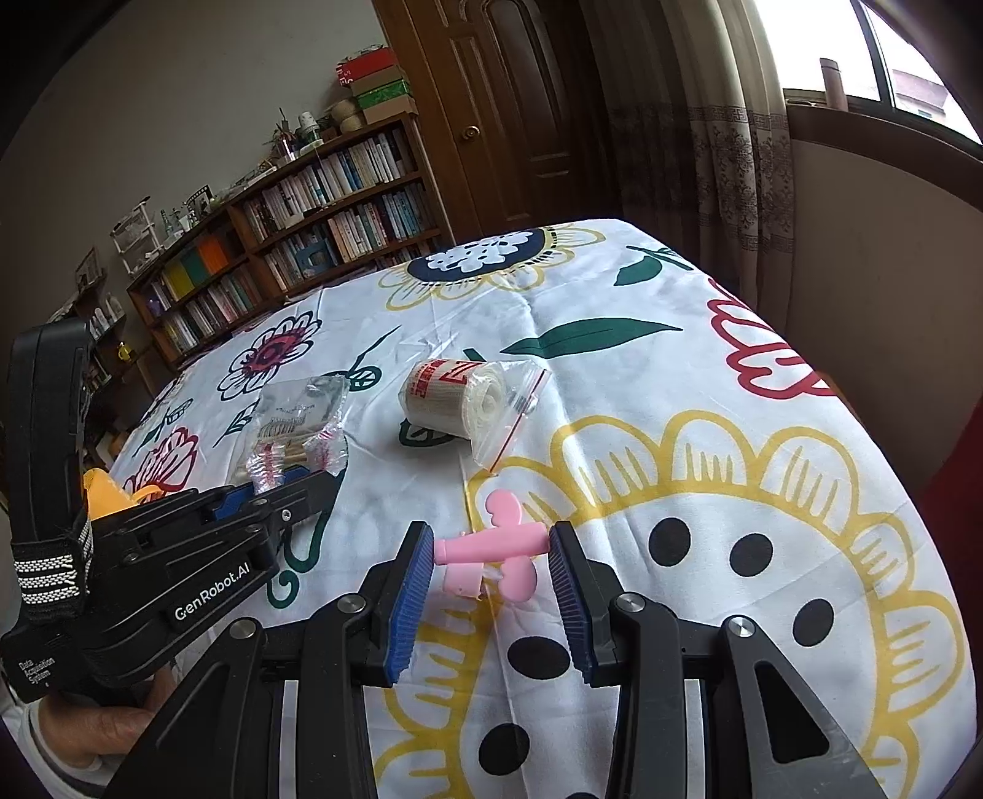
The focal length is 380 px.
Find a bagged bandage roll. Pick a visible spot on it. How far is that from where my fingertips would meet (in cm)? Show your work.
Where the fingertips would meet: pixel (497, 537), depth ≈ 12.9 cm
Bagged bandage roll: pixel (472, 401), depth ≈ 16.8 cm
Ahead = object depth - fingertip depth = 16.8 - 12.9 = 3.9 cm
Right of the fingertips ≈ -1.1 cm
Down from the fingertips ≈ -5.1 cm
Straight-line distance = √(ahead² + right² + down²) = √(3.9² + (-1.1)² + (-5.1)²) = 6.5 cm
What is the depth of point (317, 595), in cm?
14.7
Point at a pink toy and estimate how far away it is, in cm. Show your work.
Position in the image: (510, 542)
Opposite edges: (454, 594), (537, 522)
Span in the image = √((537 - 454)² + (594 - 522)²) = 110 px
Physical span ≈ 3.7 cm
Distance = focal length · physical span / span in the image = 380 · 3.7 / 110 = 12.8 cm
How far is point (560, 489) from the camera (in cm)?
15.7
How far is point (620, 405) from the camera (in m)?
0.18
